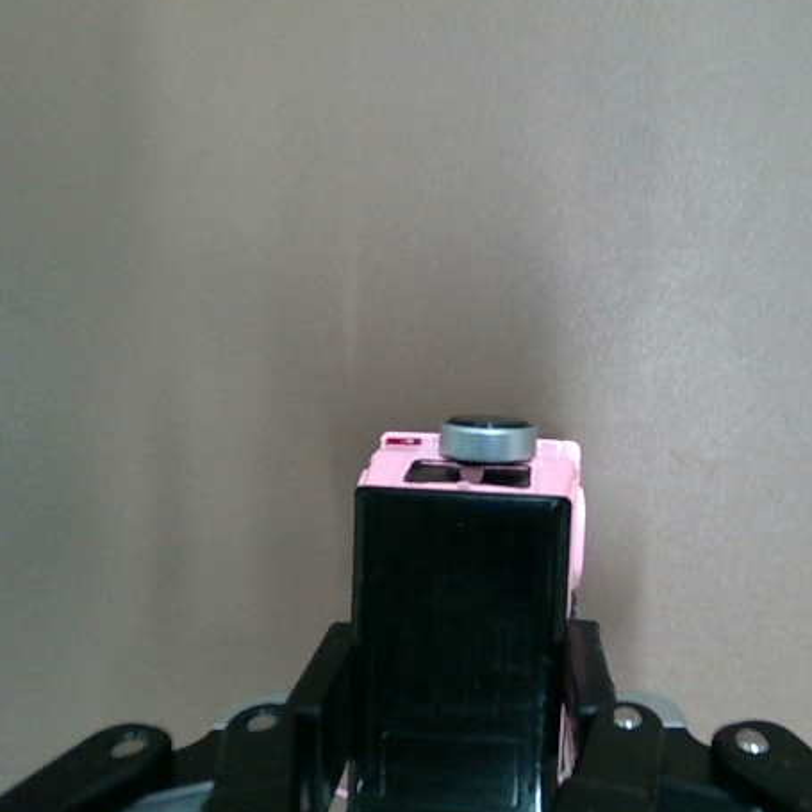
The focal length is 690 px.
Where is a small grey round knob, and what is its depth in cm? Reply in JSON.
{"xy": [489, 438], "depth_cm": 13.7}
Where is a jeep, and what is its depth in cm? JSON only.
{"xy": [473, 586], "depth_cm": 12.6}
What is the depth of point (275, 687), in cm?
19.7
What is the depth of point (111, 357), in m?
0.192
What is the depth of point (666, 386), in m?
0.187
